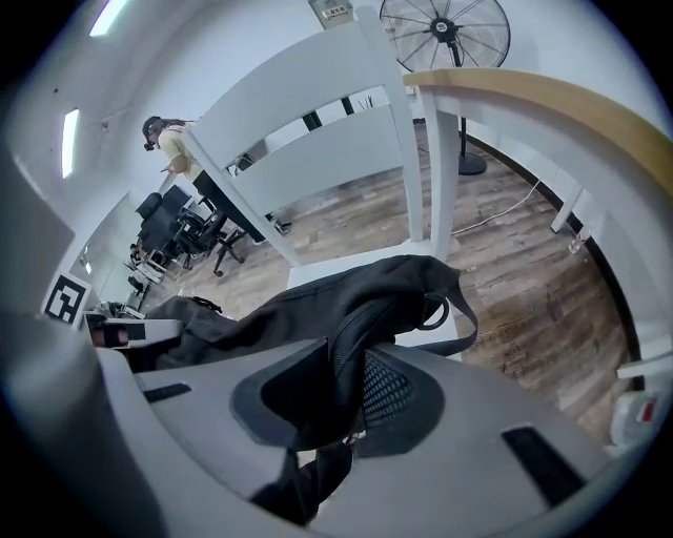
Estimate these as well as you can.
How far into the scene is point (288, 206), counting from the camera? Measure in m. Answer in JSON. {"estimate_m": 1.760}
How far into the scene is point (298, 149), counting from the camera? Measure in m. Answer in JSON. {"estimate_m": 0.221}
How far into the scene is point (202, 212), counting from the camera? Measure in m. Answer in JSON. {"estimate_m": 3.223}
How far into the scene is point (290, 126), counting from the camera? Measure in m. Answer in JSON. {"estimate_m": 2.040}
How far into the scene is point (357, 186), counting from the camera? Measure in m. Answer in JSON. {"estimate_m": 1.398}
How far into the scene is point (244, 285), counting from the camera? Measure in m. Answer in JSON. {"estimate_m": 1.321}
